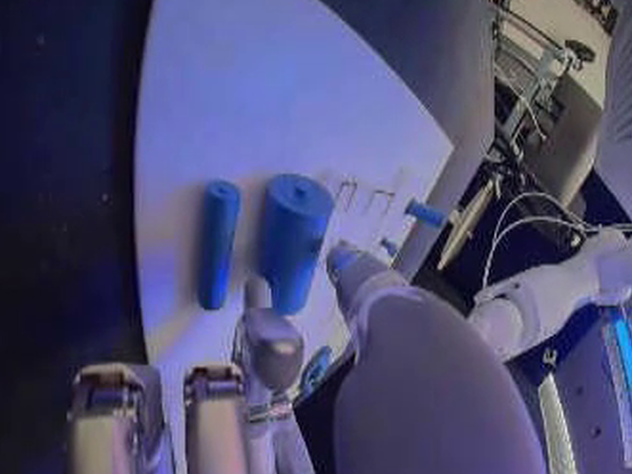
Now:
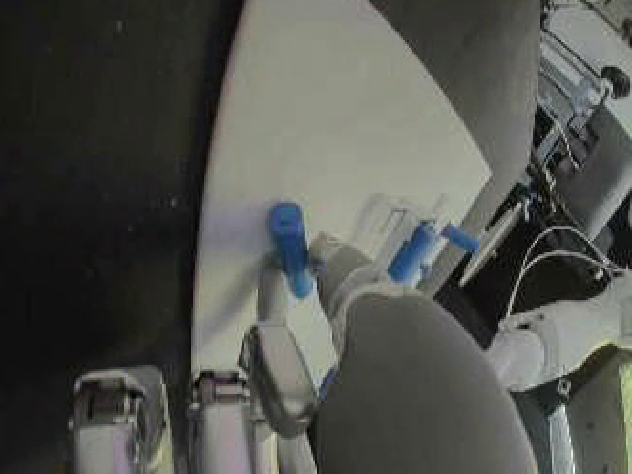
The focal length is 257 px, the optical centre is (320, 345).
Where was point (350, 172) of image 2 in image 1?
[289, 150]
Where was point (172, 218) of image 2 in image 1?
[107, 215]
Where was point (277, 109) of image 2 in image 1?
[199, 94]
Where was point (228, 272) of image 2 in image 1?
[171, 264]
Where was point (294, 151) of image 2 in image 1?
[224, 134]
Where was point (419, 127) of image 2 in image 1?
[361, 97]
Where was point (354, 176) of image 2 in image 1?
[294, 154]
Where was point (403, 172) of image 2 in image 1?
[351, 147]
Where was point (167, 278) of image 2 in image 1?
[109, 275]
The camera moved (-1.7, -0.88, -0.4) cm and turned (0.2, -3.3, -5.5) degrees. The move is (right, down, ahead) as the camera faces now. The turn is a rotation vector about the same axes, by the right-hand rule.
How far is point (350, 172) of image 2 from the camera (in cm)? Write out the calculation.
Match in image 1: (289, 150)
Lens distortion: too large to triangulate
Estimated depth ≈ 12.1 cm
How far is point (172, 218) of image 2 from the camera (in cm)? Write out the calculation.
Match in image 1: (107, 215)
Lens distortion: too large to triangulate
Estimated depth ≈ 7.9 cm
